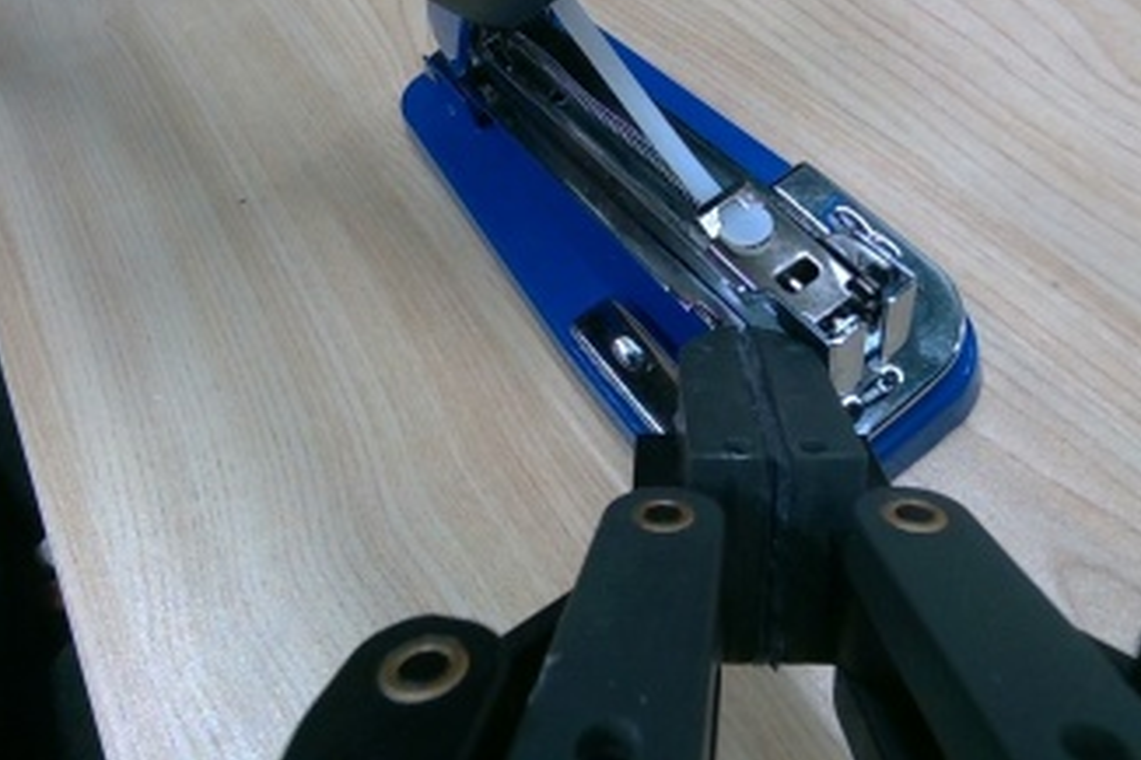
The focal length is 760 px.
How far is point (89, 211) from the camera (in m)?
0.182
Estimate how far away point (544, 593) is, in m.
0.122
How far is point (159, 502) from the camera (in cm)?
14.0
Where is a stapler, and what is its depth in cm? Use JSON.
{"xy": [666, 236], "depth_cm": 12.4}
